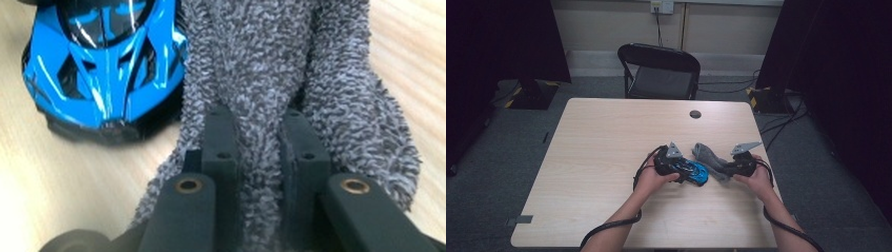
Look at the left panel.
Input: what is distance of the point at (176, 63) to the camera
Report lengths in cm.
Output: 12.9 centimeters
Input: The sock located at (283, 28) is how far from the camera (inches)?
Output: 3.2 inches
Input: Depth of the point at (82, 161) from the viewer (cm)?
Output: 13.4 centimeters
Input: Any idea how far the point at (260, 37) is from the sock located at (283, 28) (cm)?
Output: 0.6 centimeters
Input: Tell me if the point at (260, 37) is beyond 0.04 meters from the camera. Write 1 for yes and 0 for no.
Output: 1
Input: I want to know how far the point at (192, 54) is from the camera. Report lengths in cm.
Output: 10.2 centimeters
